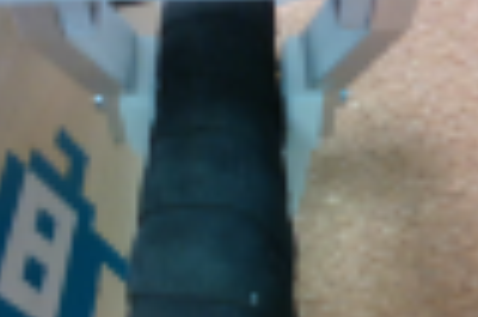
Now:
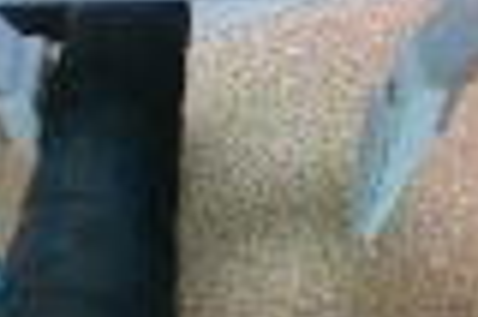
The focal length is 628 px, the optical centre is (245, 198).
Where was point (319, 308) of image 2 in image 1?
out of view
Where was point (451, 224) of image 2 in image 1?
out of view
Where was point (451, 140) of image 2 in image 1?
out of view
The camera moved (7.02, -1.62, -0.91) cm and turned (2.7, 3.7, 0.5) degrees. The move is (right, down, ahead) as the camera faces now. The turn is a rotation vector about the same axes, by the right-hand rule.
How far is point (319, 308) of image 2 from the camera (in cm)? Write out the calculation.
In image 1: out of view, so can't triangulate
Estimated depth ≈ 26.1 cm
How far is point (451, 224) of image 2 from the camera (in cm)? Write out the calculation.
In image 1: out of view, so can't triangulate
Estimated depth ≈ 26.3 cm
